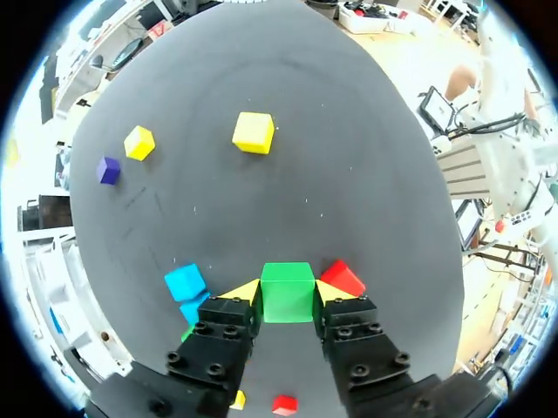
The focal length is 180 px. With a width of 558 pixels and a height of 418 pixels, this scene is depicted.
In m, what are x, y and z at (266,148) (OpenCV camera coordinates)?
(-0.020, -0.061, 0.164)

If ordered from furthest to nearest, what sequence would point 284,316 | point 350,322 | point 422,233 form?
point 422,233 > point 284,316 > point 350,322

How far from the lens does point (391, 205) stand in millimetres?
174

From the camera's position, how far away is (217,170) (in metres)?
0.183

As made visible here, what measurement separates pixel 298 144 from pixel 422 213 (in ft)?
0.531

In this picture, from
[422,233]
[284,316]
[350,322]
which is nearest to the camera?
[350,322]

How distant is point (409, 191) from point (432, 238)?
68mm

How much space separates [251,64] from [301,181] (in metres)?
0.174

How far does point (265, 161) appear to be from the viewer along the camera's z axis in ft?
0.591

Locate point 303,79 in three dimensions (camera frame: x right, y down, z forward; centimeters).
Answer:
(2.0, -15.9, 17.6)

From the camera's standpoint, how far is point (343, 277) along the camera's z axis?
0.148 meters

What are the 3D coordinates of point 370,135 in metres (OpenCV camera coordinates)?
(0.091, -0.085, 0.174)

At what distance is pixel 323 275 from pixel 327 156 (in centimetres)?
12.1

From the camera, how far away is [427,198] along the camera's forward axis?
0.171 meters

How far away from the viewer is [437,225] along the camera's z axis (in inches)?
6.72

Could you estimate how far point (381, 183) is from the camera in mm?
174

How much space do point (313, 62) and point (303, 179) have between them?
16.2 centimetres

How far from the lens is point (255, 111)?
180 mm

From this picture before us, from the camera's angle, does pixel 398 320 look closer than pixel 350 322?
No

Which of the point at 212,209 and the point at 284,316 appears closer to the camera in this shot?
the point at 284,316

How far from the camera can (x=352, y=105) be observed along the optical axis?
0.571ft

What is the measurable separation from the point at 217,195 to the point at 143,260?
0.152 meters
